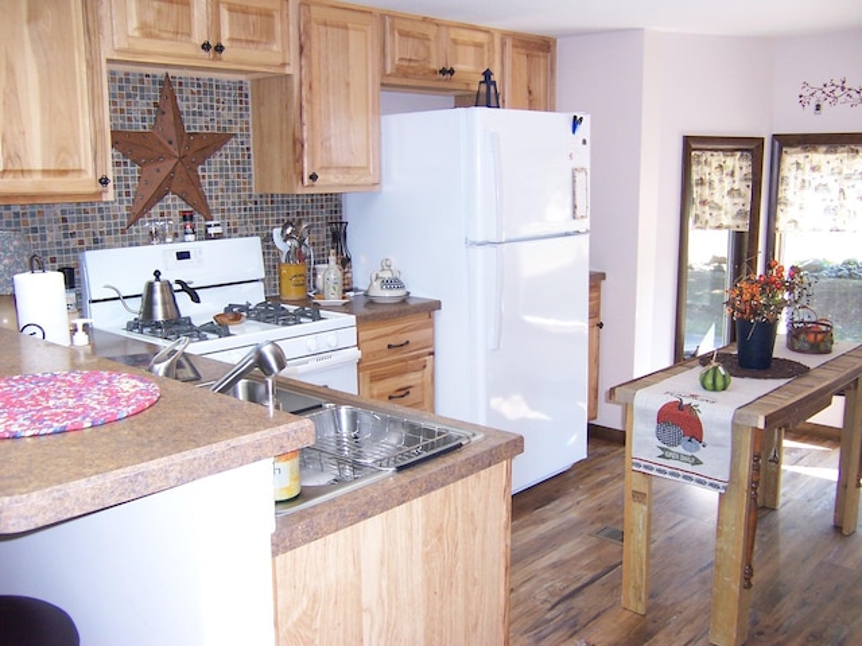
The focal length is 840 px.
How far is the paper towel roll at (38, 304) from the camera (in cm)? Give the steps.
Edges: (38, 271), (46, 341)
True size ≈ 18.1 cm
Apparent size = √((46 − 38)² + (341 − 271)²) = 70 px
Depth = focal length × true size / apparent size = 840 × 18.1 / 70 = 217.2 cm
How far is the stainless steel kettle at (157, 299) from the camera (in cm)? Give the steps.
Edges: (103, 286), (200, 303)
True size ≈ 36.9 cm
Apparent size = √((200 − 103)² + (303 − 286)²) = 98 px
Depth = focal length × true size / apparent size = 840 × 36.9 / 98 = 316.3 cm
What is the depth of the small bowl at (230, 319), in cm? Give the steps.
Edges: (213, 318), (244, 318)
True size ≈ 12.2 cm
Apparent size = 244 − 213 = 31 px
Depth = focal length × true size / apparent size = 840 × 12.2 / 31 = 330.6 cm
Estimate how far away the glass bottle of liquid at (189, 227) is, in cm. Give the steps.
Edges: (186, 209), (189, 241)
True size ≈ 13.3 cm
Apparent size = √((189 − 186)² + (241 − 209)²) = 32 px
Depth = focal length × true size / apparent size = 840 × 13.3 / 32 = 349.1 cm
